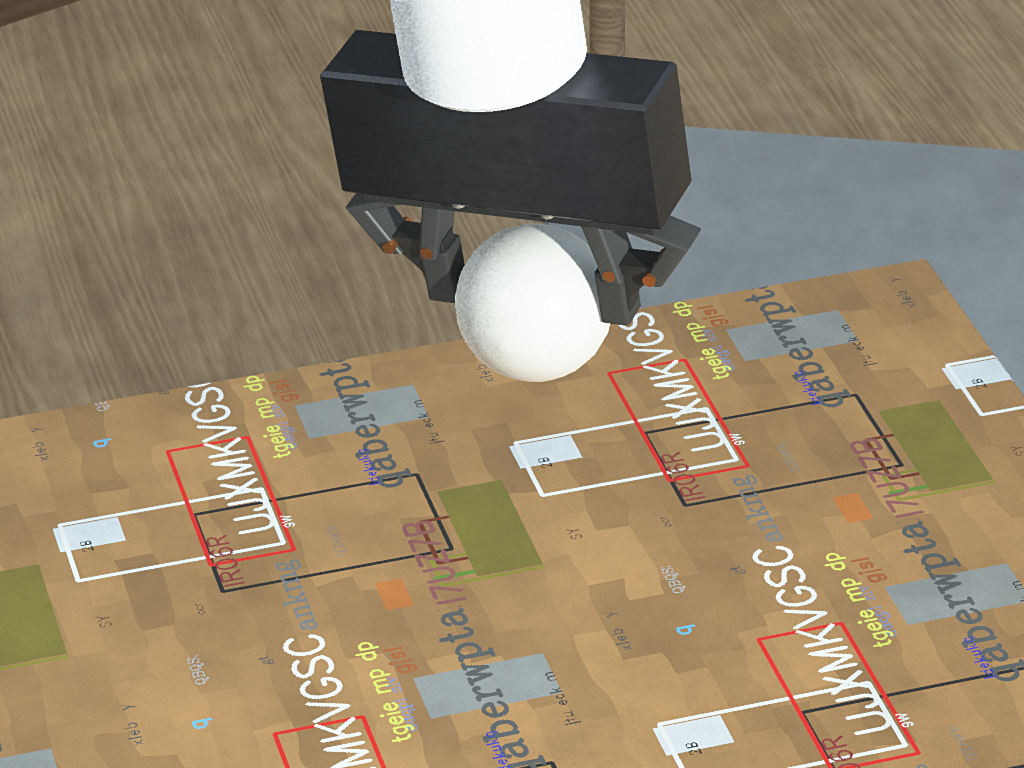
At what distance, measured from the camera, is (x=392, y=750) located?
1.671m

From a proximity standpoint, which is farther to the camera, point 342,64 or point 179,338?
point 179,338

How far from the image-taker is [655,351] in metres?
1.927

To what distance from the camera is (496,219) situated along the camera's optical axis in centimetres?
381.6

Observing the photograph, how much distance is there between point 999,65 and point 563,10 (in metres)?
2.832

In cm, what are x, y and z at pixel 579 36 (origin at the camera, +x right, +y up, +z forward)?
(2.3, 11.8, 129.4)

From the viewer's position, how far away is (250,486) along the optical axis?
1836 mm

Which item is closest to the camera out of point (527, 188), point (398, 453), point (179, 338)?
point (527, 188)

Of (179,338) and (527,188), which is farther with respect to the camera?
(179,338)

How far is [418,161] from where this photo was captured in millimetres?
1330

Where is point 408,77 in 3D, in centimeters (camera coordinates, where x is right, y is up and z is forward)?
(-3.5, 10.4, 129.8)

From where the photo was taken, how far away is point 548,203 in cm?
131.8

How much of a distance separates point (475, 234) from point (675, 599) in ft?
6.739

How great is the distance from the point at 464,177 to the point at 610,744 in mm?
420

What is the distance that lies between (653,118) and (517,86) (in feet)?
0.155

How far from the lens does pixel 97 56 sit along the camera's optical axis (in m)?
4.101

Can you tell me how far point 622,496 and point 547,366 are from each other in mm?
477

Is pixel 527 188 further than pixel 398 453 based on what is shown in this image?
No

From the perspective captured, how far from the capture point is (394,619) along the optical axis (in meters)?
1.748

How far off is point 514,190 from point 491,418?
22.27 inches

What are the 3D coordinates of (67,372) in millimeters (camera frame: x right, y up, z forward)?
(-419, 11, 3602)

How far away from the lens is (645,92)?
128.4 cm

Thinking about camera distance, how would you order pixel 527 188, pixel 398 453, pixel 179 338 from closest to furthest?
pixel 527 188 → pixel 398 453 → pixel 179 338
